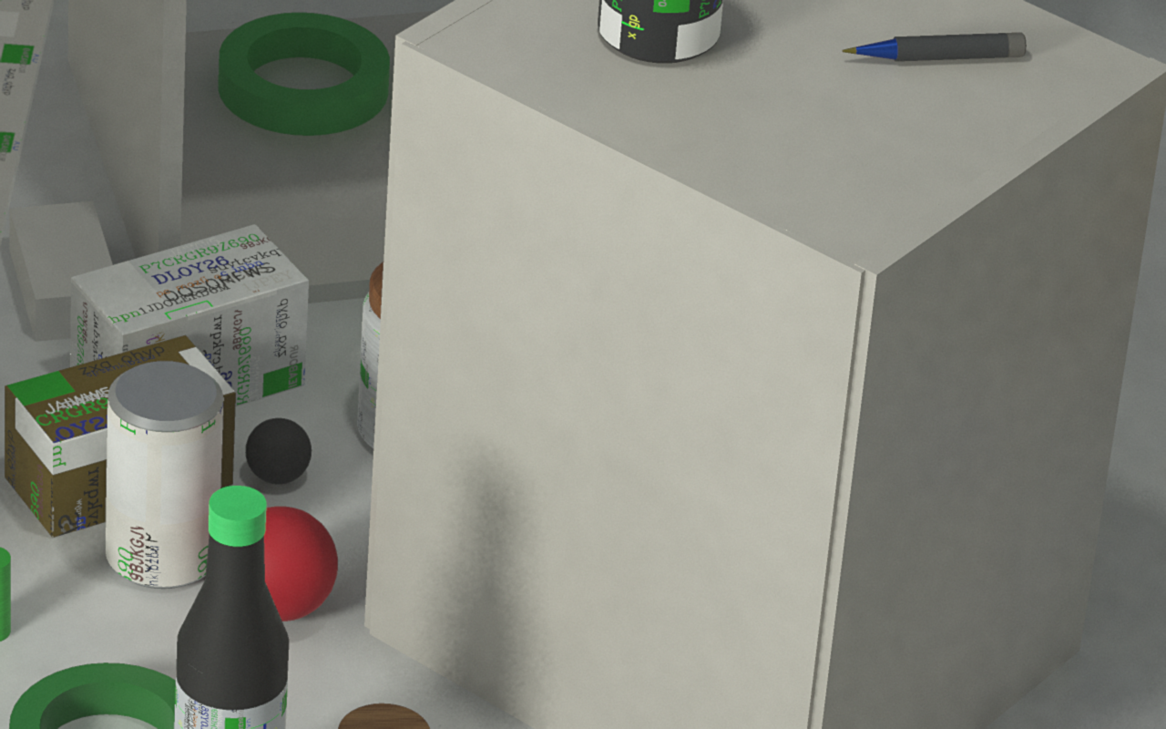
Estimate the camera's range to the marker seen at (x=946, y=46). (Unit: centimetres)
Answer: 277
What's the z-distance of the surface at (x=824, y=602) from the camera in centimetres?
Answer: 274
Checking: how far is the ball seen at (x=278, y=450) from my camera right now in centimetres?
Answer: 307
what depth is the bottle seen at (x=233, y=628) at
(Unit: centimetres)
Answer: 273
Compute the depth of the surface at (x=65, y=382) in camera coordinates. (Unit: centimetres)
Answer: 305
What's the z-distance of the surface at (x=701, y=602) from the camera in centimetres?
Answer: 279
